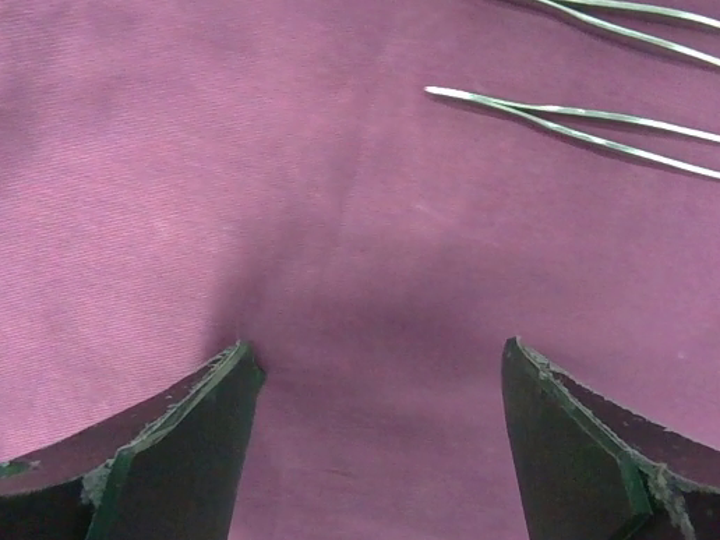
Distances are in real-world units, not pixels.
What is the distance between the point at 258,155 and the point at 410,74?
0.135 feet

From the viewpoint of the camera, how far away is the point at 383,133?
0.147 meters

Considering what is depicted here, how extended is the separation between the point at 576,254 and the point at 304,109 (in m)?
0.079

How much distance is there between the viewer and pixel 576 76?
149 mm

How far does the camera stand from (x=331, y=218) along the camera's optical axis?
0.489 ft

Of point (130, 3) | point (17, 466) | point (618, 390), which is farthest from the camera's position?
point (618, 390)

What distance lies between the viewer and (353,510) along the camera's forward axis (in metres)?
0.162

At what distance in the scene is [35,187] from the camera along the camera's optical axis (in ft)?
0.462

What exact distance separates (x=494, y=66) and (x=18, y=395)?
0.462ft

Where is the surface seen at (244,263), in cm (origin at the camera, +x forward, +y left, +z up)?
(14.9, 2.8, 0.2)

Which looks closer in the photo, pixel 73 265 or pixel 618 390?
pixel 73 265

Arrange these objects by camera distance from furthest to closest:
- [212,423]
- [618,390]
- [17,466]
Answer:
[618,390] → [212,423] → [17,466]

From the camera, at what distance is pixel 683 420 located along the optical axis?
168mm

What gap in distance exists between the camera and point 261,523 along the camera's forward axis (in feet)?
0.525

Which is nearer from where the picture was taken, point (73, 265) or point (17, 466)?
point (17, 466)

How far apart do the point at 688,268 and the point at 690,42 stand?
0.192ft

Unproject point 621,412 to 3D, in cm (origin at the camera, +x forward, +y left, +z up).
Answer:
(9.8, -4.4, -2.4)

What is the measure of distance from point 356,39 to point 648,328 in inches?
4.26

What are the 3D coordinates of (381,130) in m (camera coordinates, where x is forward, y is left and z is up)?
(0.147, -0.005, 0.034)

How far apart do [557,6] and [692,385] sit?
0.110 meters

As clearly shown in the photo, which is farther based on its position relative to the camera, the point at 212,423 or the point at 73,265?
the point at 73,265

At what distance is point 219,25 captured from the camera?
14.0 centimetres

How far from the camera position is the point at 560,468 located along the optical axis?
0.099 m
